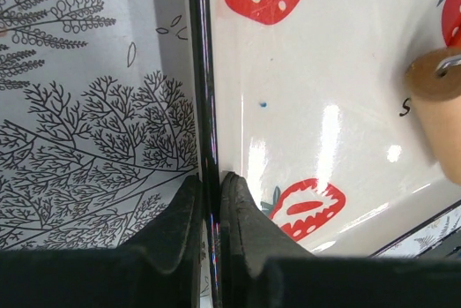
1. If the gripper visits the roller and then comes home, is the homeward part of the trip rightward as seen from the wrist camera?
No
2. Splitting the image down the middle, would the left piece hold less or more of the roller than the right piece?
Less
